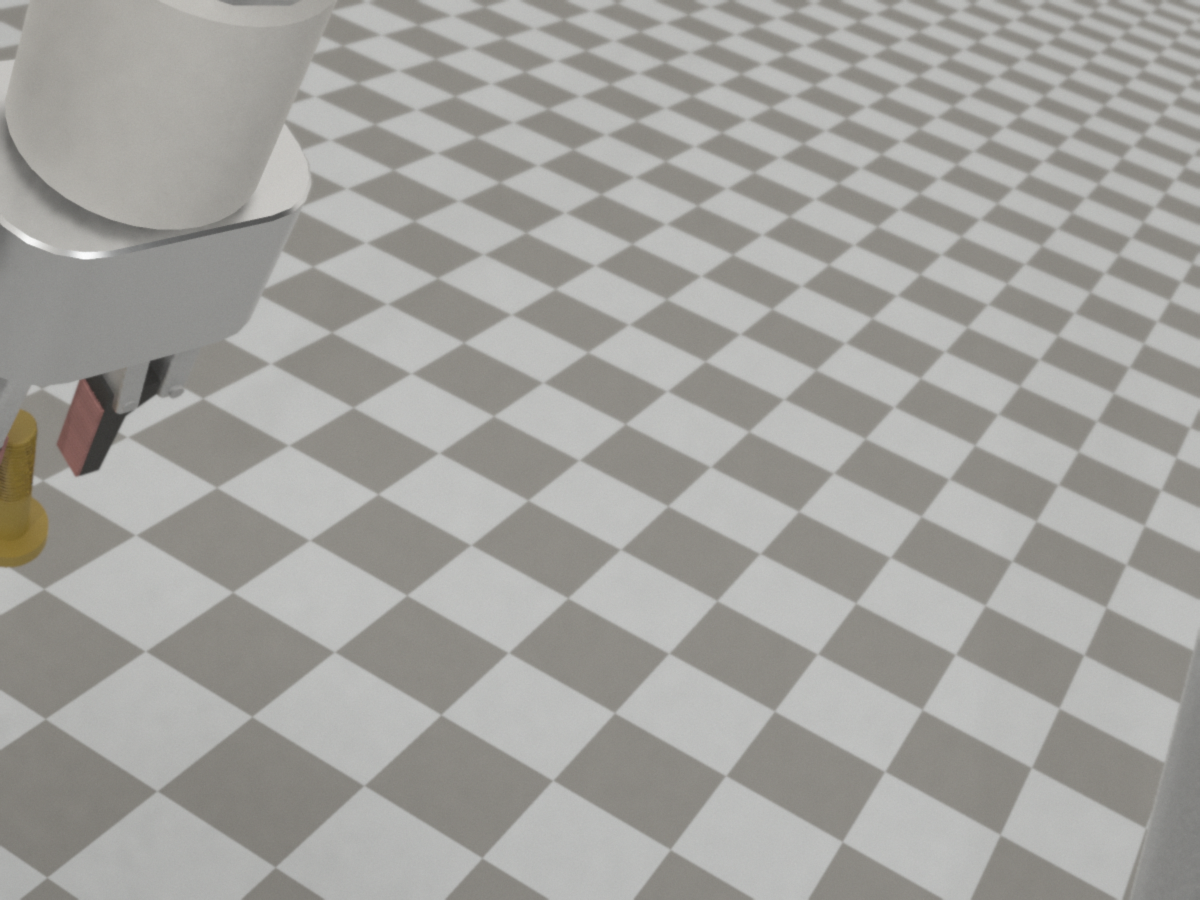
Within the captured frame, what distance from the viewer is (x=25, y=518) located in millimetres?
478

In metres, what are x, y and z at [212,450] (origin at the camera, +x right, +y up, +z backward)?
(-0.170, 0.000, -0.703)

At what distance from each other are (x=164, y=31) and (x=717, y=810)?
37.9cm

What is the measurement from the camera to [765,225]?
1.082m

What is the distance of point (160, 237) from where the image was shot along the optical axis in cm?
35.1

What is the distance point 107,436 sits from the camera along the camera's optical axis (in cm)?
46.3

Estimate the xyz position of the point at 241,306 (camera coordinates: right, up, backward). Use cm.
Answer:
(-8.8, 3.5, -39.6)

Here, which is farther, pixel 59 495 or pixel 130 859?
pixel 59 495

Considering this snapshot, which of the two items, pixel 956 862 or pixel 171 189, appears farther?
pixel 956 862

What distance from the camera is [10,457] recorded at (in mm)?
443

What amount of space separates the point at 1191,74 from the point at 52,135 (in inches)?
64.88

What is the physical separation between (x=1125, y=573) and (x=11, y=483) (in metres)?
0.564

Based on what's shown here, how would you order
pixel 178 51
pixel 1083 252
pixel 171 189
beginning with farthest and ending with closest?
pixel 1083 252 → pixel 171 189 → pixel 178 51

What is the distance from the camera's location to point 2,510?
46.8 centimetres

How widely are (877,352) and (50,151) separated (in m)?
0.683

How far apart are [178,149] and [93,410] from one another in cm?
14.3

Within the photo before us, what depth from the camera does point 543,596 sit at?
0.675 m

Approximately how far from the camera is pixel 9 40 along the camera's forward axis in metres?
1.023

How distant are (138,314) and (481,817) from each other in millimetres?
256

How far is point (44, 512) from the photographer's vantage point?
1.615 ft

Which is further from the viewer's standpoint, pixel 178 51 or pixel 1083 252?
pixel 1083 252

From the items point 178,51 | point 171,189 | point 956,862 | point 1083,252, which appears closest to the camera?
point 178,51

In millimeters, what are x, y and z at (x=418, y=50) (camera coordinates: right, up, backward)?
(-135, 298, -1199)
